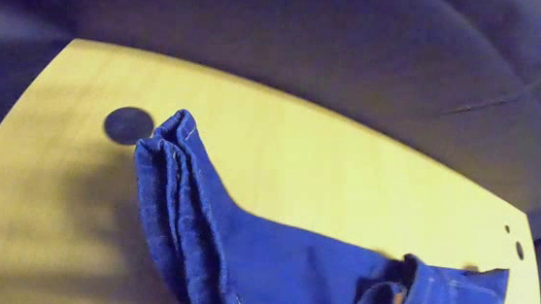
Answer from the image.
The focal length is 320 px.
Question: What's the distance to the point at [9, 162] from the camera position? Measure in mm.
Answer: Around 221 mm

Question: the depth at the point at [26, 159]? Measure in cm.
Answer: Around 23.1 cm

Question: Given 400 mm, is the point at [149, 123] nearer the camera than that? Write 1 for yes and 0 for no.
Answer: 1

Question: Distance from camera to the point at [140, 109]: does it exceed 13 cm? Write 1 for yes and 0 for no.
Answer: 1

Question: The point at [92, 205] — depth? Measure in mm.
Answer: Around 236 mm

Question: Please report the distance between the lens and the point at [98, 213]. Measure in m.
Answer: Around 0.234 m

